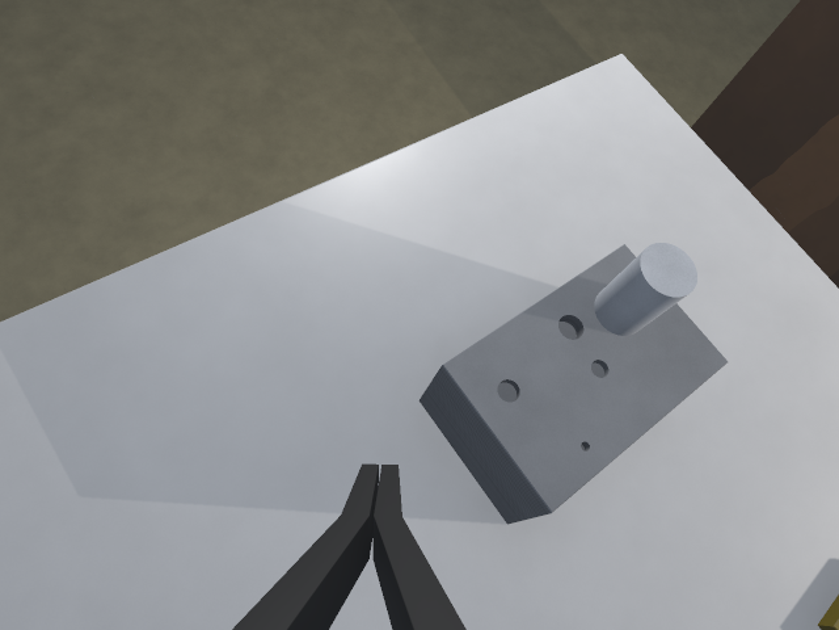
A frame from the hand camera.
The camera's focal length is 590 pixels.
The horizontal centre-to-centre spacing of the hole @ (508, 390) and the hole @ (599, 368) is 0.05 m.
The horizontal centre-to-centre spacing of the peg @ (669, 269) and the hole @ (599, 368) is 0.04 m.
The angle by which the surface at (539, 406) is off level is 0°.
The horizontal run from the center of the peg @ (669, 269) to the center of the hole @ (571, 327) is 0.03 m.
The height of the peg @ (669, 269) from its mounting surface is 0.05 m.
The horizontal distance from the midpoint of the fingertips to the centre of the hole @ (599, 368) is 0.14 m.
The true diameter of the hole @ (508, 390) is 0.01 m.
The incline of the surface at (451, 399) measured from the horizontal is 90°.
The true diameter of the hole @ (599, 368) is 0.01 m.
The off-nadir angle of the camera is 26°.
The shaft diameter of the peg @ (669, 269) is 0.03 m.
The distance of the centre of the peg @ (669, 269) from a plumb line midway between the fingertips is 0.17 m.
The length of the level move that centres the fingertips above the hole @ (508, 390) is 0.09 m.
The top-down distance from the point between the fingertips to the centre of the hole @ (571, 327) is 0.14 m.
